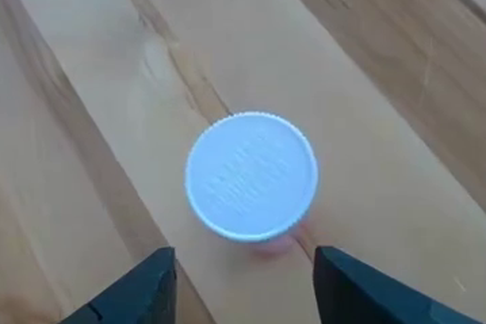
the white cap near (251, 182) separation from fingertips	2.7 cm
